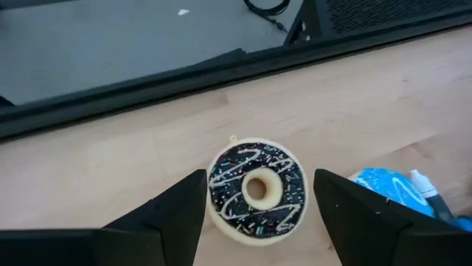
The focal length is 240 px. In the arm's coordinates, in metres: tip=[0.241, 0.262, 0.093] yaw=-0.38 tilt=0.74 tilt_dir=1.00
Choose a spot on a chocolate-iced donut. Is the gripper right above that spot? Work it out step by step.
Chocolate-iced donut: at (257, 190)
Spot straight below the gripper: (237, 195)
Error right in the image ~ 0.018 m
Error up in the image ~ 0.006 m
Image right, in the arm's axes = (cos(yaw), sin(yaw)) = (cos(-0.38), sin(-0.38)) = (0.929, -0.371)
Image up, in the arm's axes = (-sin(yaw), cos(yaw)) = (0.371, 0.929)
Move = error right * image right + error up * image up = 0.018 * (0.929, -0.371) + 0.006 * (0.371, 0.929) = (0.019, -0.001) m
Target = tip + move = (0.241, 0.262) + (0.019, -0.001) = (0.260, 0.261) m
Length of the move = sqrt(0.019**2 + (-0.001)**2) = 0.019 m
Lined up (within 0.02 m)? 0.019 < 0.02, so yes
